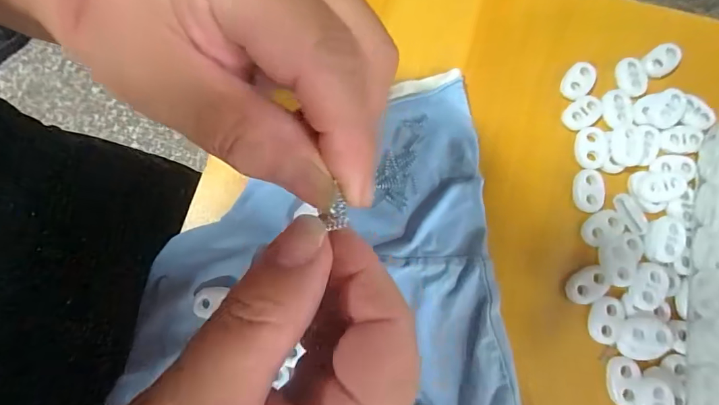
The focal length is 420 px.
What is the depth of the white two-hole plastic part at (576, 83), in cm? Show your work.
Endpoints: (576, 62), (576, 99)
True size ≈ 2.0 cm
Size in the image = 99 - 62 = 37 px
Distance = focal length * true size / size in the image = 420 * 2.0 / 37 = 22.7 cm
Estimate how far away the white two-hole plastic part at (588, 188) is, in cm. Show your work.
Endpoints: (588, 169), (588, 213)
True size ≈ 2.2 cm
Size in the image = 213 - 169 = 44 px
Distance = focal length * true size / size in the image = 420 * 2.2 / 44 = 21.0 cm
